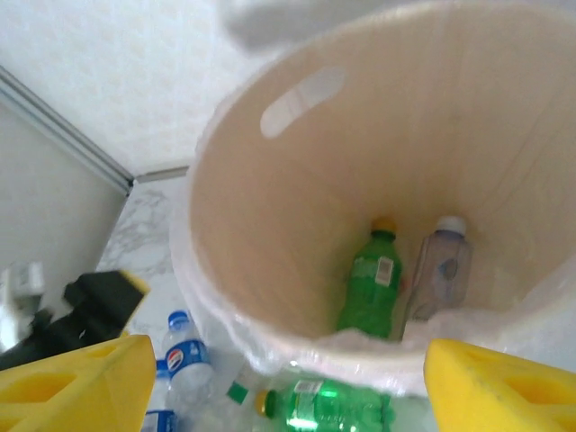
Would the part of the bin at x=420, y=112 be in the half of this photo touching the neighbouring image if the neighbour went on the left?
no
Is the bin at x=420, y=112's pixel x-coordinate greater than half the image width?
yes
